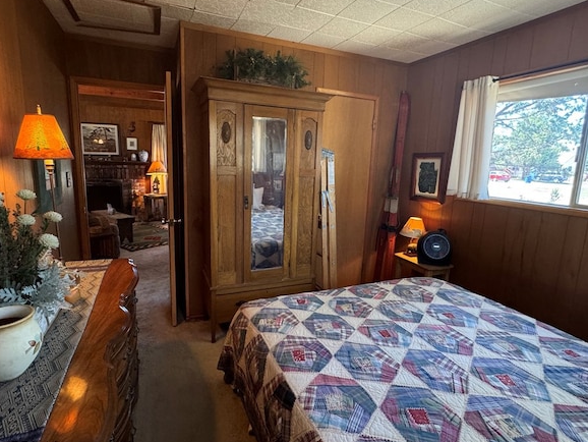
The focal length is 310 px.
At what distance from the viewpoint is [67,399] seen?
814mm

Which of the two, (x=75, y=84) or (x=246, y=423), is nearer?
(x=246, y=423)

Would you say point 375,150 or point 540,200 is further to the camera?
point 375,150

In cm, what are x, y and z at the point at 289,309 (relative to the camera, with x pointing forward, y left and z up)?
(180, 3, -51)

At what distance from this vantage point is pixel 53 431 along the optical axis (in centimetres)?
72

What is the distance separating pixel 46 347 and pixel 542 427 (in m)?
1.67

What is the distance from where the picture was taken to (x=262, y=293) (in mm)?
2706

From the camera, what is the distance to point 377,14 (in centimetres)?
230

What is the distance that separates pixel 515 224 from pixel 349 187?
1.51 meters

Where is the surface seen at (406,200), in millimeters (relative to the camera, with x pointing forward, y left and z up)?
(3474, -1257, 238)

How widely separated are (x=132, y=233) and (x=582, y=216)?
5.96 metres

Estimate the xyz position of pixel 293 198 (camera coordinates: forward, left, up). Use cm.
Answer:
(265, 1, 20)

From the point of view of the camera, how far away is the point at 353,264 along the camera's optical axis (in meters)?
3.58

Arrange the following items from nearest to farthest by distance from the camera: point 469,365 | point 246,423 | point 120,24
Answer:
point 469,365, point 246,423, point 120,24

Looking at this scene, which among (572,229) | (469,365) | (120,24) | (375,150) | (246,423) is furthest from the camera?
(375,150)

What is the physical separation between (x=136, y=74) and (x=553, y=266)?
4027mm

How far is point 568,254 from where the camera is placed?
7.22 feet

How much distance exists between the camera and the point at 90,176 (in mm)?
6644

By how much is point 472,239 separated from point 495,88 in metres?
1.29

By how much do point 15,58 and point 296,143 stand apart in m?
1.84

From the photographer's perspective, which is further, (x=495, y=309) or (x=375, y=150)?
(x=375, y=150)

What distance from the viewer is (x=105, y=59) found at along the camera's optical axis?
2.95 metres

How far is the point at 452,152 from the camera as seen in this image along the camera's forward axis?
2893 millimetres
